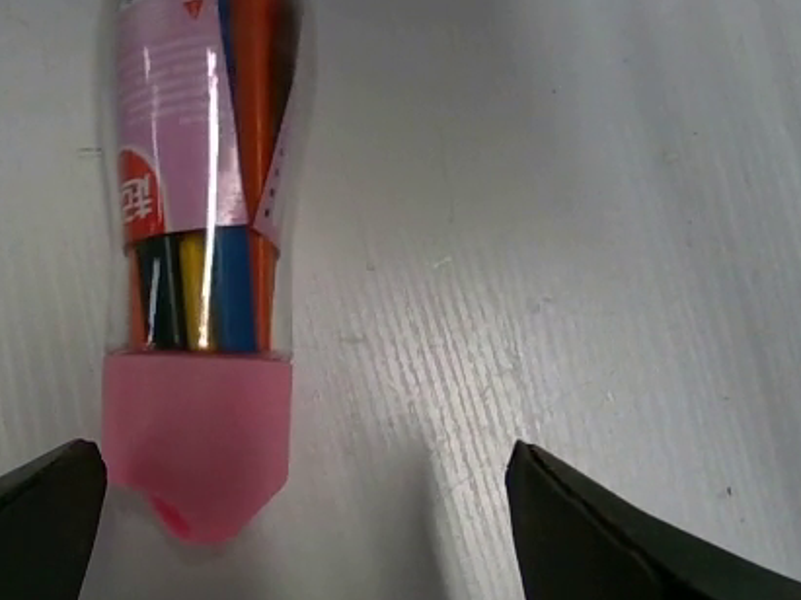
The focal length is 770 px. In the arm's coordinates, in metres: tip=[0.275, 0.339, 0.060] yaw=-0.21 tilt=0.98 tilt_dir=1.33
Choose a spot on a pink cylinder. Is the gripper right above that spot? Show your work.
Pink cylinder: pixel (199, 230)
Where the gripper would land: (301, 460)
Gap right in the picture ≈ -0.021 m
Gap up in the picture ≈ 0.048 m
Picture right, in the arm's axes = (cos(yaw), sin(yaw)) = (cos(-0.21), sin(-0.21)) = (0.978, -0.208)
Picture up, in the arm's axes = (-sin(yaw), cos(yaw)) = (0.208, 0.978)
Move = gap right * picture right + gap up * picture up = -0.021 * (0.978, -0.208) + 0.048 * (0.208, 0.978) = (-0.011, 0.051) m
New position = tip + move = (0.275, 0.339) + (-0.011, 0.051) = (0.264, 0.390) m
Length of the move = sqrt((-0.011)^2 + 0.051^2) = 0.052 m
Lined up (within 0.02 m)? 0.052 >= 0.02, so no
